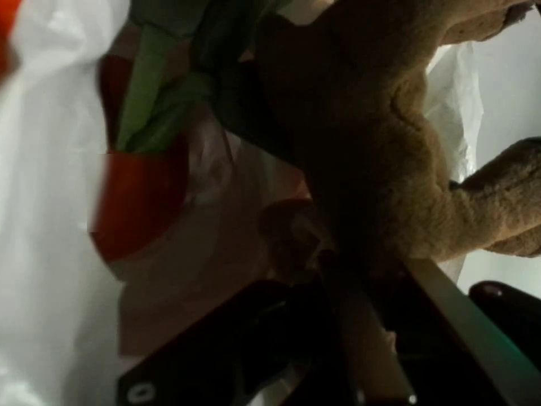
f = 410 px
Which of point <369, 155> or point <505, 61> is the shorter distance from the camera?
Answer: point <369, 155>
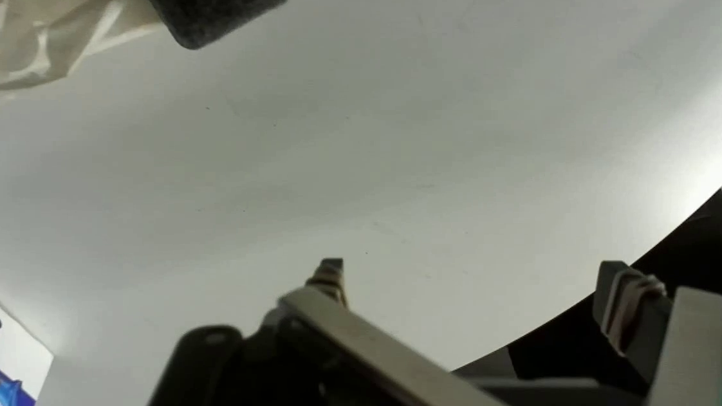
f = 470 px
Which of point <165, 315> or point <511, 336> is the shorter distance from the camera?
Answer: point <165, 315>
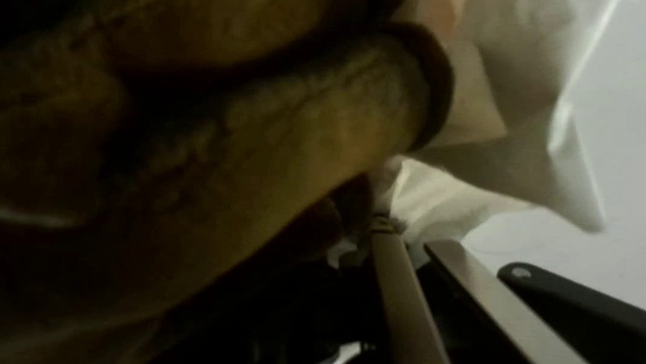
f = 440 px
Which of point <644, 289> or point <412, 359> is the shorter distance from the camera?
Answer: point <412, 359>
